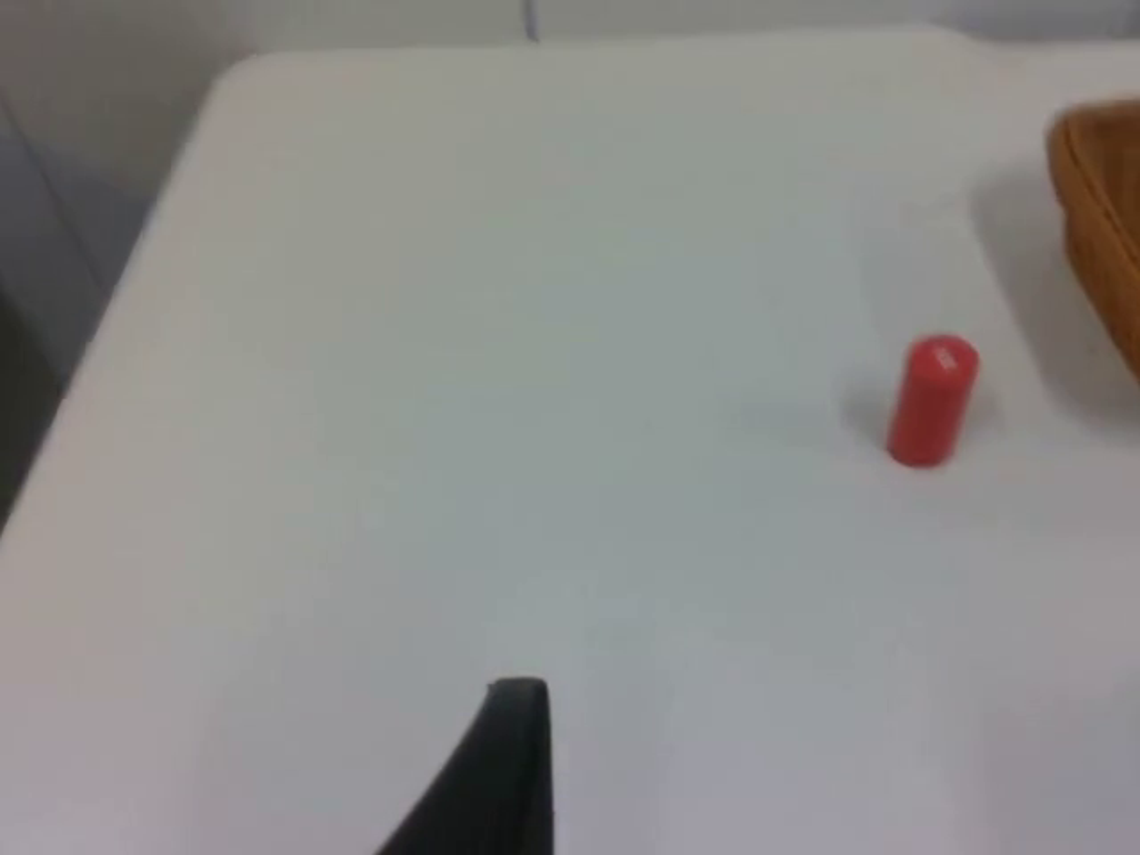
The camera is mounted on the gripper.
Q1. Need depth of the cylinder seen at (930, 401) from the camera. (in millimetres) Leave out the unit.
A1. 462

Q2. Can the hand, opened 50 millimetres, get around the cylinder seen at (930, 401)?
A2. Yes

